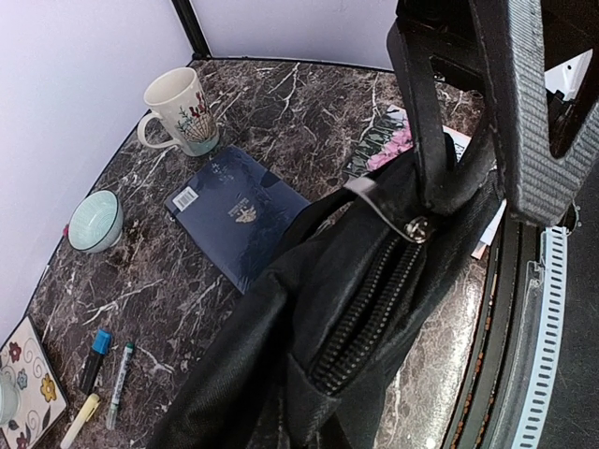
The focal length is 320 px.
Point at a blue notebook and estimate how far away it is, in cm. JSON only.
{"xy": [234, 210], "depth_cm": 44.8}
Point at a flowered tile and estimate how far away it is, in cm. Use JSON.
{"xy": [27, 369], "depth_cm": 39.3}
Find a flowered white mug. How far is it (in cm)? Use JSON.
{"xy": [177, 109], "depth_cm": 44.5}
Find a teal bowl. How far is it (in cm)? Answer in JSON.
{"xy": [96, 221], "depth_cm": 48.5}
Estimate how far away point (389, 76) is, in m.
0.566
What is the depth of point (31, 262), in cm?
48.6
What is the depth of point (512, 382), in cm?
28.6
